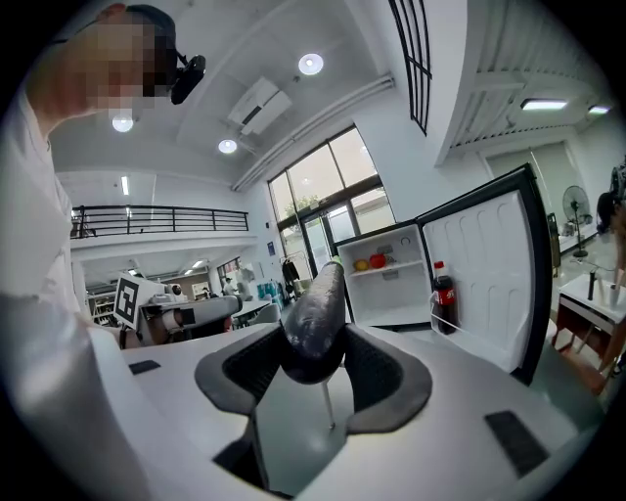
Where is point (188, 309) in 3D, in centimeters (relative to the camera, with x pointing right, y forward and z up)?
(-15.3, 14.2, -7.4)

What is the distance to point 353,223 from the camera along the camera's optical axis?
3.633 m

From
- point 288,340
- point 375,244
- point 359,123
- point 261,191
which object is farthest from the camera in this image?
point 261,191

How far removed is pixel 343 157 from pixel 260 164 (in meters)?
2.678

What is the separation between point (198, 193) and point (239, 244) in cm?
213.1

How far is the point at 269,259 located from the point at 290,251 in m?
0.767

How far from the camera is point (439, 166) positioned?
218.1 cm

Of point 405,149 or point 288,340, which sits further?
point 405,149

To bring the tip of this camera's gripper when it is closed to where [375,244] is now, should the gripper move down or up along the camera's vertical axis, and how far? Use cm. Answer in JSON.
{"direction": "up", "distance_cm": 8.5}

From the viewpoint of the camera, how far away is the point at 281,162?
4.324 m

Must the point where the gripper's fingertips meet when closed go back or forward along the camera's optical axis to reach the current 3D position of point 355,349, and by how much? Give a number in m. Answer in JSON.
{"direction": "back", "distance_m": 0.031}

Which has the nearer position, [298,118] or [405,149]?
[405,149]

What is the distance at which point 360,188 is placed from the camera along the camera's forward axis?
3.450 m

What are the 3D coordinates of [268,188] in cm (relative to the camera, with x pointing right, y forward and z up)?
(-159.4, 493.2, 219.3)

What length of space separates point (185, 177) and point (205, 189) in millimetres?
760

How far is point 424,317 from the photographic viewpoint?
1.809ft

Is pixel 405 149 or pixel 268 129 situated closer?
pixel 405 149

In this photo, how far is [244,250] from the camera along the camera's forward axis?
5370 millimetres

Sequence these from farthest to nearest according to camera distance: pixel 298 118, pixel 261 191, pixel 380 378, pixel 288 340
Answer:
1. pixel 261 191
2. pixel 298 118
3. pixel 288 340
4. pixel 380 378

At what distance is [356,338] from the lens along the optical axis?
0.247ft

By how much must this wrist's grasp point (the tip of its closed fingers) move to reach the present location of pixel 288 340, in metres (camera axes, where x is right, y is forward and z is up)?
(-0.008, -0.025, -0.002)

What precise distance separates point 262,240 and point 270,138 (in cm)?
336.7

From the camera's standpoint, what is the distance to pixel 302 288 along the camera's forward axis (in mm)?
4456

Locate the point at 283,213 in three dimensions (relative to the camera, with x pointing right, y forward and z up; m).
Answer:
(-0.987, 4.735, 1.184)

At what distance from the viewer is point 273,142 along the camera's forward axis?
391.3 centimetres

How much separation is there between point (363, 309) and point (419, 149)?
11.513 ft

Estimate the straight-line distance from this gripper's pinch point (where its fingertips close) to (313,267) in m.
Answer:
4.221
